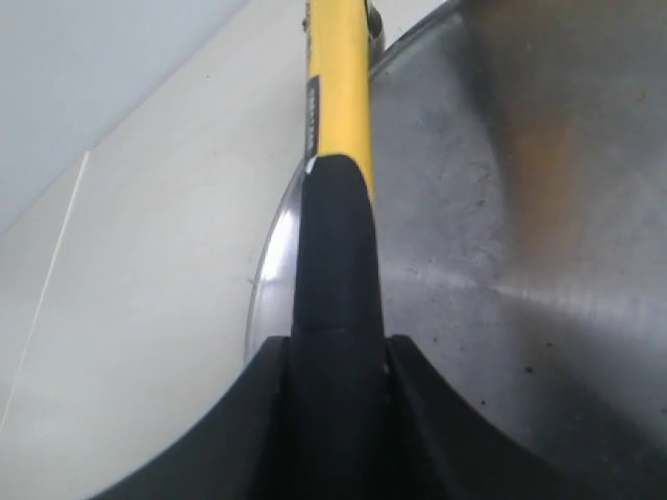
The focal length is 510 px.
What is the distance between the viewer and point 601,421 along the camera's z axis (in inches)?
4.69

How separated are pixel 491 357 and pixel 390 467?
62mm

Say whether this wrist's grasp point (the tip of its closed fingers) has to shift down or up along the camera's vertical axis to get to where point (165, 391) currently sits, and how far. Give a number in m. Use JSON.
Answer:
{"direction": "down", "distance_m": 0.057}

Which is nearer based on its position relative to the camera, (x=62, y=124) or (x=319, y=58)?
(x=319, y=58)

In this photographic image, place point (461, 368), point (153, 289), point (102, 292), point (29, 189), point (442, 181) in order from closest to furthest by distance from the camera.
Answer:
1. point (461, 368)
2. point (442, 181)
3. point (153, 289)
4. point (102, 292)
5. point (29, 189)

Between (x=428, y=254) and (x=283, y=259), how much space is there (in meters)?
0.068

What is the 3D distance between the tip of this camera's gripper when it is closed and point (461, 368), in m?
0.047

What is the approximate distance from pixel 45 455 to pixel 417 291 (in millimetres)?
380

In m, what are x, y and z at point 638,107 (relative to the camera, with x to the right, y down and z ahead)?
(0.079, -0.031, 0.133)

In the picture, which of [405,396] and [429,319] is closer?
[405,396]

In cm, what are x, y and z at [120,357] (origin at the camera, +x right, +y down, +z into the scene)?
(-14.6, 8.8, 35.7)

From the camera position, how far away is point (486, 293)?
152mm

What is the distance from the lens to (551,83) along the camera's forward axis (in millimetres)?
154

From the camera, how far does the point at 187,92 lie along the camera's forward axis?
0.444 meters

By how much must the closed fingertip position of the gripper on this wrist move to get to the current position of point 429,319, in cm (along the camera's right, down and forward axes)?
(3.0, -0.5, 4.3)

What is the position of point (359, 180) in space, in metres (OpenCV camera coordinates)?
(0.006, -0.011, 0.112)

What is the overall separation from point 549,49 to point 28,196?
857mm

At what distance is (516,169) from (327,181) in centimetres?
7.4

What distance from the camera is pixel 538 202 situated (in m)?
0.149

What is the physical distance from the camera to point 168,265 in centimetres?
34.9

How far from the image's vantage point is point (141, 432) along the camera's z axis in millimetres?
295

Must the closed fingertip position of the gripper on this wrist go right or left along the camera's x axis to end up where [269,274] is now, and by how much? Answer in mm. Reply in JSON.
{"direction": "left", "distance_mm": 28}

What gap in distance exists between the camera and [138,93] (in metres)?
0.533

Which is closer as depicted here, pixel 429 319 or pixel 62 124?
pixel 429 319

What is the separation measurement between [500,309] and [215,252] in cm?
19.4

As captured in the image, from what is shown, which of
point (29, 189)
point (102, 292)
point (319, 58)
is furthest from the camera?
point (29, 189)

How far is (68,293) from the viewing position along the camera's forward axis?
1.679ft
